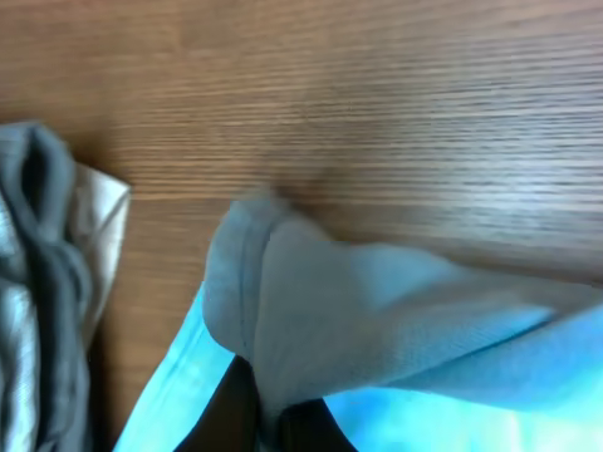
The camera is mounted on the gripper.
depth from camera for the spot at [417, 241]
[cm] Answer in a sentence. -> In this image, the depth of the spot at [417, 241] is roughly 20.4 cm.
How much distance separates the camera from the spot at [153, 334]? [cm] Answer in a sentence. -> The spot at [153, 334] appears at a camera distance of 23.9 cm.
What's the range from the camera to the spot at [400, 236]? [cm] Answer in a sentence. -> Seen from the camera, the spot at [400, 236] lies at a depth of 20.6 cm.
Is the spot at [547, 339] set back farther from the camera than the spot at [325, 84]? Reply YES or NO. -> NO
How far is it from the spot at [547, 339] over to the spot at [417, 241]? [cm] Answer in a sentence. -> Measured in 3D, the distance from the spot at [547, 339] to the spot at [417, 241] is 6.7 cm.
